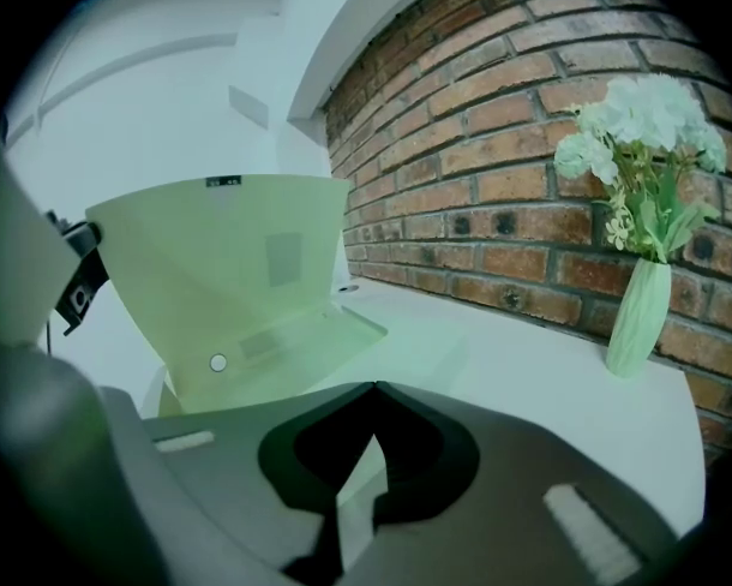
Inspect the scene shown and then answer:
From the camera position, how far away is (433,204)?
1.046 ft

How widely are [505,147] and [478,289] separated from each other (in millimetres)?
238

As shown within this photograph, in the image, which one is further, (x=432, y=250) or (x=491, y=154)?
(x=432, y=250)

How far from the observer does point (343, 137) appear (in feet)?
1.594

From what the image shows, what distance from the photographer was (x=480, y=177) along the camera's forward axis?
0.225 meters

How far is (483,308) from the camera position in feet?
0.963

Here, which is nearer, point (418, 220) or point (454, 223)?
point (454, 223)

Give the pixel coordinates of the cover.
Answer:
(219,270)

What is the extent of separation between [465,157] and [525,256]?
0.608 ft

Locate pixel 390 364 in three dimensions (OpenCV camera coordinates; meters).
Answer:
(0.031, 0.092, 0.221)

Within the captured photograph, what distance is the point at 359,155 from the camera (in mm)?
454

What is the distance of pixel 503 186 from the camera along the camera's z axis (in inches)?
7.95

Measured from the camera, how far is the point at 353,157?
481mm

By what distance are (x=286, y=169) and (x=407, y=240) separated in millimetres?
526

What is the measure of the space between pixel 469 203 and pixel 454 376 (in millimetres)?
268

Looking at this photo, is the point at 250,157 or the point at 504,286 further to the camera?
the point at 250,157

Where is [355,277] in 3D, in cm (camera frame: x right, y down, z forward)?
(-4.0, -5.9, 70.3)

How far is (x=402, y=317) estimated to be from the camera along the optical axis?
1.081 feet
